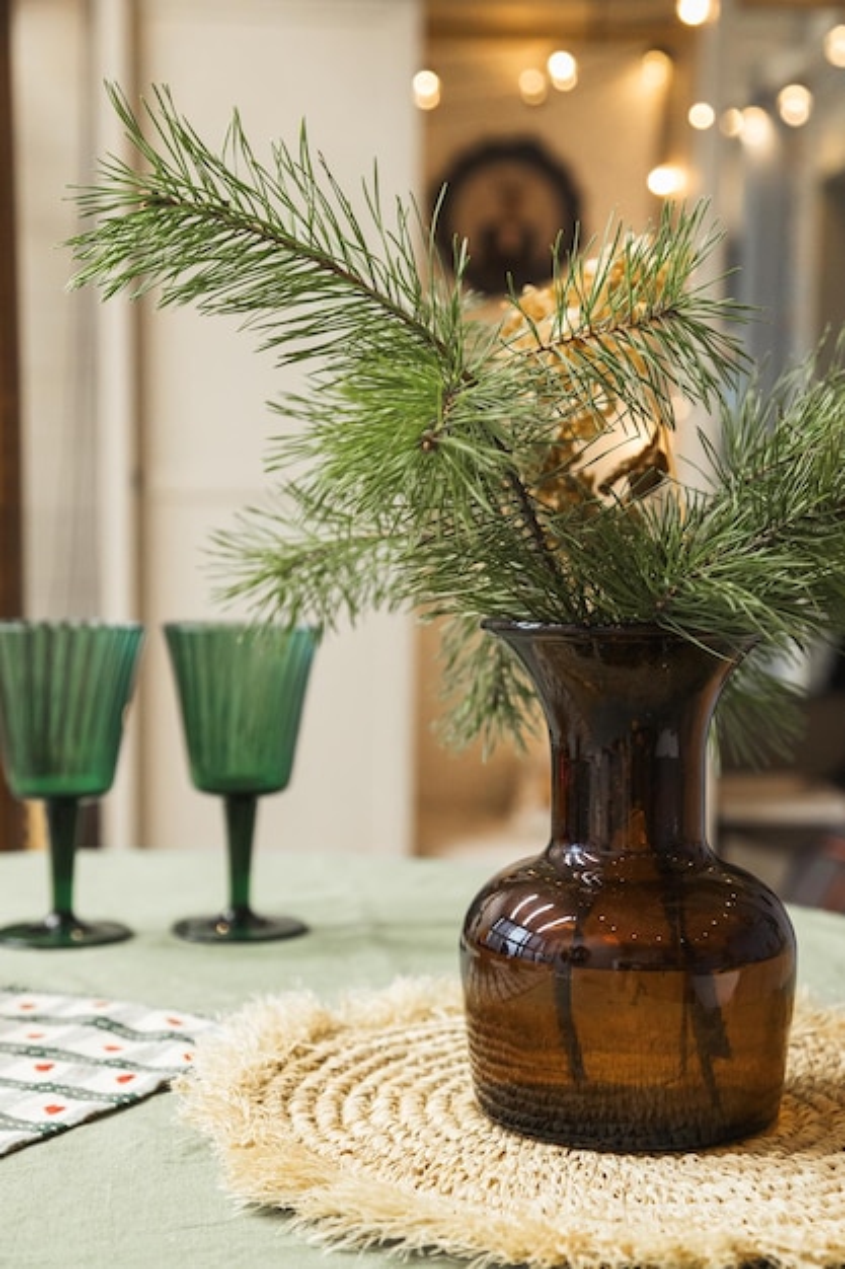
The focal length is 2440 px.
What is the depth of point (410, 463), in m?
1.038
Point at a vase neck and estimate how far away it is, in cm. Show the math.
Location: (625, 734)
Opposite edges: (600, 631), (651, 852)
Size in the image = sqrt((651 - 600)^2 + (852 - 631)^2) = 227 px
Actual size: about 10.2 cm
Depth = focal length * actual size / size in the image = 2440 * 10.2 / 227 = 109.6 cm
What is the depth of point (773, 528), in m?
1.081
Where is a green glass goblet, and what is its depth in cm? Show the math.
Location: (242, 744)
Opposite edges: (238, 939), (242, 623)
Size in the image = sqrt((242 - 238)^2 + (939 - 623)^2) = 316 px
Actual size: about 19.7 cm
Depth = focal length * actual size / size in the image = 2440 * 19.7 / 316 = 152.1 cm
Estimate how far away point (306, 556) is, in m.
1.244
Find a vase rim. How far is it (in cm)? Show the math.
Location: (617, 633)
Opposite edges: (481, 623), (756, 641)
Size in the image = sqrt((756 - 481)^2 + (641 - 623)^2) = 276 px
Actual size: about 12.1 cm
Depth = focal length * actual size / size in the image = 2440 * 12.1 / 276 = 107.0 cm
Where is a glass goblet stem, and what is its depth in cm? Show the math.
Location: (61, 856)
Opposite edges: (61, 797), (63, 925)
Size in the image = sqrt((63 - 61)^2 + (925 - 797)^2) = 128 px
Actual size: about 7.9 cm
Depth = focal length * actual size / size in the image = 2440 * 7.9 / 128 = 150.6 cm
